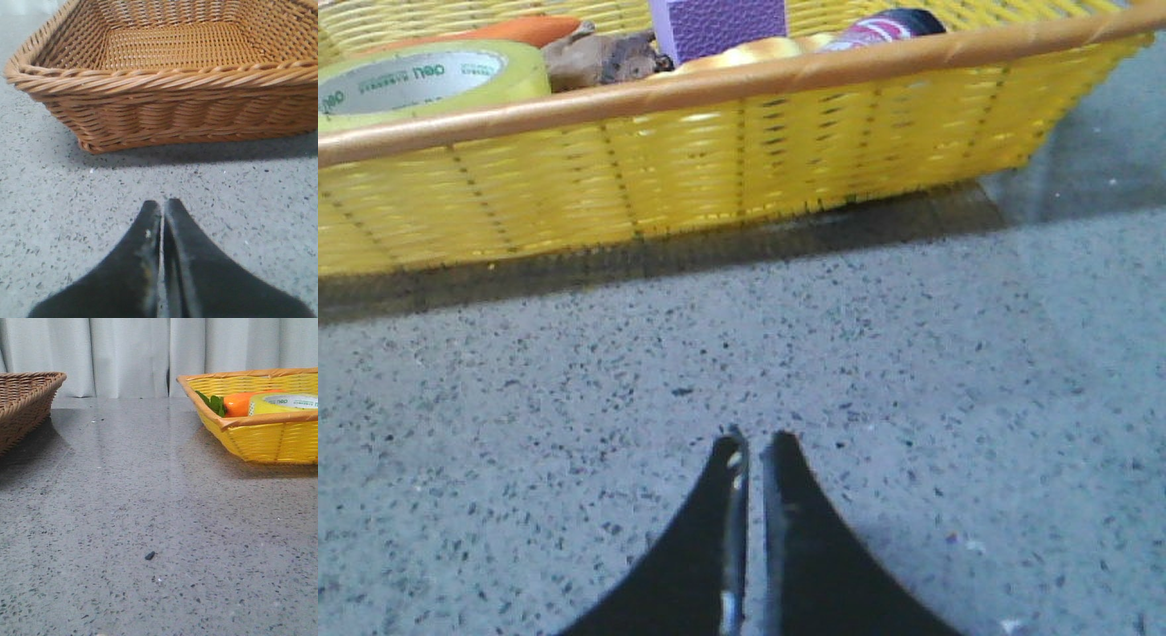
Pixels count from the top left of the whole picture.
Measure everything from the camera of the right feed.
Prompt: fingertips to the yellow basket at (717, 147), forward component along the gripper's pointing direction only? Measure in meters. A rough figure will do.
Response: About 0.12 meters

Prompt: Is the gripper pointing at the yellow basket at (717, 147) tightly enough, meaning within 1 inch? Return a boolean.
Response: False

